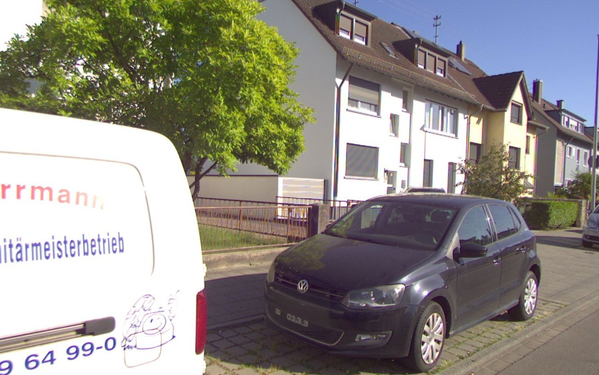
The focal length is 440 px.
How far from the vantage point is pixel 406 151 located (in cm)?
2269

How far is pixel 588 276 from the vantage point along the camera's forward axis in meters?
8.59

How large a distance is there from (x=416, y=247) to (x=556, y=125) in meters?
41.6

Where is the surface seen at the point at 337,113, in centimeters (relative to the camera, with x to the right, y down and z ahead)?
(148, -284, 1816)

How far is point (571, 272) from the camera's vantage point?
8.76 m

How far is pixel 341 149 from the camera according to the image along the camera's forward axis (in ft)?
60.5

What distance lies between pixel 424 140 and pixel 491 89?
9283mm

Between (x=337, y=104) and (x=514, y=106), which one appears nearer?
(x=337, y=104)

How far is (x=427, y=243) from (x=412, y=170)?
1877 centimetres

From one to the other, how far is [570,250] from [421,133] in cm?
1191

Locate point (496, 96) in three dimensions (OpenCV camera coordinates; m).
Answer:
(11.82, -5.28, 28.76)

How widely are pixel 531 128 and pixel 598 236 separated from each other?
23114 millimetres

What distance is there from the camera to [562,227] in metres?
19.6

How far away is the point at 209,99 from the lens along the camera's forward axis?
6.17 meters

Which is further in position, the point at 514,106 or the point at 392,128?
the point at 514,106

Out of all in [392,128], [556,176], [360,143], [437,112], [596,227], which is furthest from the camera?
[556,176]

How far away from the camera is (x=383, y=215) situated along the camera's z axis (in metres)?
4.99

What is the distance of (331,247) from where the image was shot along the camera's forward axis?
4319 mm

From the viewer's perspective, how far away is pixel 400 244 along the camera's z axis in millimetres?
4235

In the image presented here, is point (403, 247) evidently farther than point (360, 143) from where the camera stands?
No

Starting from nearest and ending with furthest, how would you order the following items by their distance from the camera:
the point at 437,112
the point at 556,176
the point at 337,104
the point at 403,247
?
the point at 403,247 < the point at 337,104 < the point at 437,112 < the point at 556,176

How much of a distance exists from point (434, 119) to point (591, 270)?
771 inches

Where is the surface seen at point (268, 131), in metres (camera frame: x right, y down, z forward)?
(-0.62, -1.03, 8.53)
